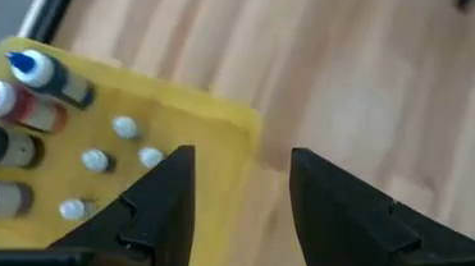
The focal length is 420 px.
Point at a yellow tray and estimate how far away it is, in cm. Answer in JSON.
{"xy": [181, 117], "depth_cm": 40.3}
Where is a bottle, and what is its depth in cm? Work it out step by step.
Location: (39, 69)
Endpoints: (43, 94), (57, 61)
Size in the image = √((57 - 43)² + (94 - 61)²) = 36 px
Real size ≈ 3.1 cm
Depth = focal length × real size / size in the image = 420 × 3.1 / 36 = 36.2 cm
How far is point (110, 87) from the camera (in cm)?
42.2
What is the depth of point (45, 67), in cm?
33.4
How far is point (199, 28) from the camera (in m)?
0.424
